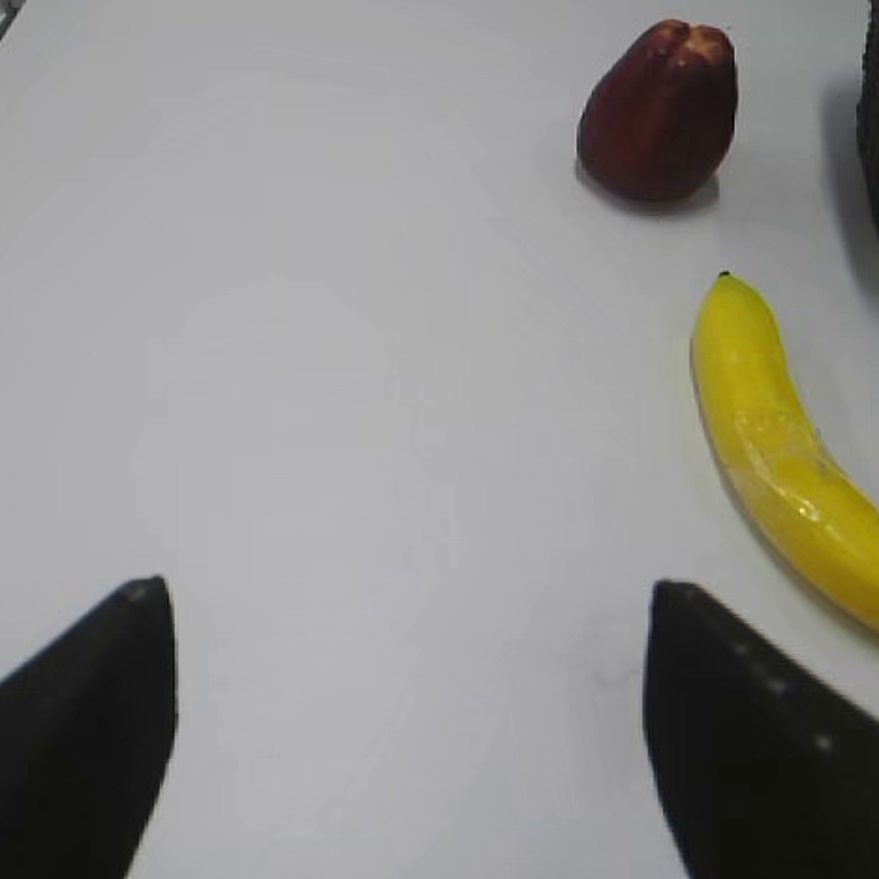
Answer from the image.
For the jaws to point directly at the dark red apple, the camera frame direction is up.
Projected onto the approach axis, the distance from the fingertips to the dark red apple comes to 36.9 centimeters.
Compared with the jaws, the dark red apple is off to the right.
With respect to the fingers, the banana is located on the right.
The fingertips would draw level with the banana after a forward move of 23.2 centimeters.
